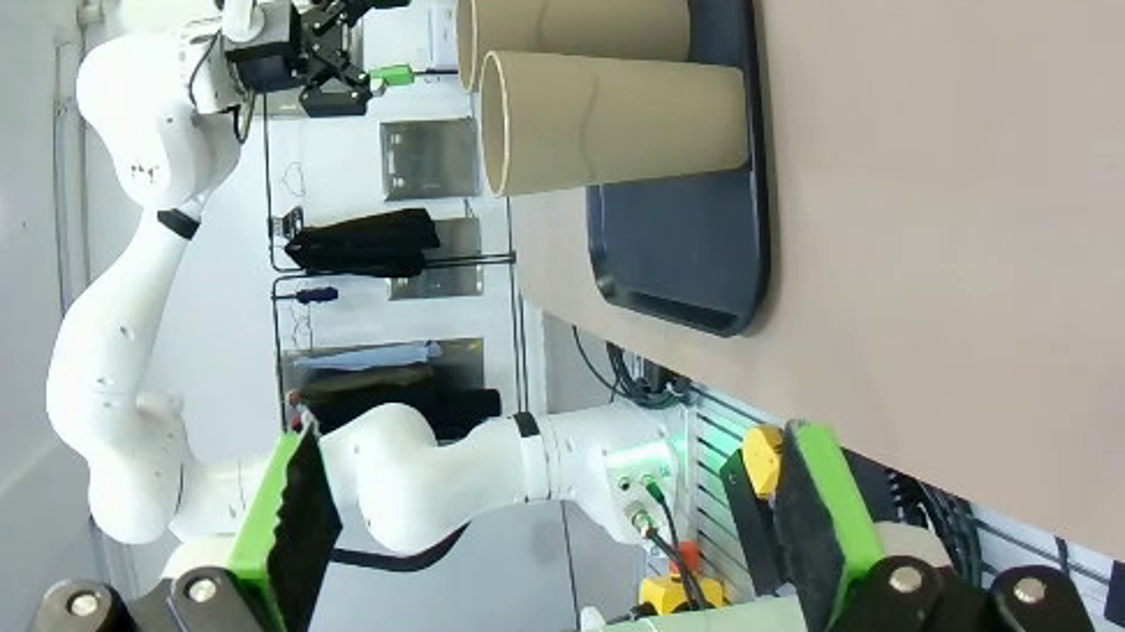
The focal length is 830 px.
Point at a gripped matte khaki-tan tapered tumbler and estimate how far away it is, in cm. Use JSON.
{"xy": [570, 121], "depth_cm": 45.7}
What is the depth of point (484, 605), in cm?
460.1
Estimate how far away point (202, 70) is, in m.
0.702
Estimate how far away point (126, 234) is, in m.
3.933
